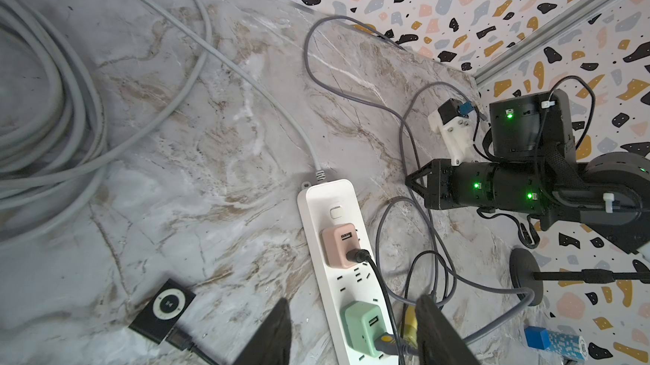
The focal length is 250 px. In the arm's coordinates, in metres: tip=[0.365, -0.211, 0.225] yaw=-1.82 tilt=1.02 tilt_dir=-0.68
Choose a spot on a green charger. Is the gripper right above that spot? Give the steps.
Green charger: at (361, 326)
Where the gripper would land: (236, 295)
Offset right in the picture ~ 0.110 m
Offset up in the picture ~ -0.028 m
Picture right, in the arm's axes = (cos(yaw), sin(yaw)) = (cos(-1.82), sin(-1.82)) = (-0.247, -0.969)
Picture up, in the arm's axes = (-sin(yaw), cos(yaw)) = (0.969, -0.247)
Move = offset right * picture right + offset up * picture up = 0.110 * (-0.247, -0.969) + (-0.028) * (0.969, -0.247) = (-0.054, -0.100) m
Target = tip + move = (0.365, -0.211) + (-0.054, -0.100) = (0.311, -0.311) m
Length of the move = sqrt((-0.054)**2 + (-0.100)**2) = 0.114 m
Lined up (within 0.02 m)? 0.114 >= 0.02, so no
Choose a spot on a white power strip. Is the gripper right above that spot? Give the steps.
White power strip: at (337, 202)
Where the gripper would land: (236, 295)
Offset right in the picture ~ 0.096 m
Offset up in the picture ~ 0.100 m
Picture right, in the arm's axes = (cos(yaw), sin(yaw)) = (cos(-1.82), sin(-1.82)) = (-0.247, -0.969)
Picture up, in the arm's axes = (-sin(yaw), cos(yaw)) = (0.969, -0.247)
Move = offset right * picture right + offset up * picture up = 0.096 * (-0.247, -0.969) + 0.100 * (0.969, -0.247) = (0.073, -0.118) m
Target = tip + move = (0.365, -0.211) + (0.073, -0.118) = (0.438, -0.329) m
Length of the move = sqrt(0.073**2 + (-0.118)**2) = 0.139 m
Lined up (within 0.02 m)? 0.139 >= 0.02, so no
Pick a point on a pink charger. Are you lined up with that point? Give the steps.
Pink charger: at (340, 244)
Where the gripper would land: (236, 295)
Offset right in the picture ~ 0.077 m
Offset up in the picture ~ 0.044 m
Picture right, in the arm's axes = (cos(yaw), sin(yaw)) = (cos(-1.82), sin(-1.82)) = (-0.247, -0.969)
Picture up, in the arm's axes = (-sin(yaw), cos(yaw)) = (0.969, -0.247)
Move = offset right * picture right + offset up * picture up = 0.077 * (-0.247, -0.969) + 0.044 * (0.969, -0.247) = (0.024, -0.085) m
Target = tip + move = (0.365, -0.211) + (0.024, -0.085) = (0.389, -0.296) m
Length of the move = sqrt(0.024**2 + (-0.085)**2) = 0.088 m
Lined up (within 0.02 m)? 0.088 >= 0.02, so no
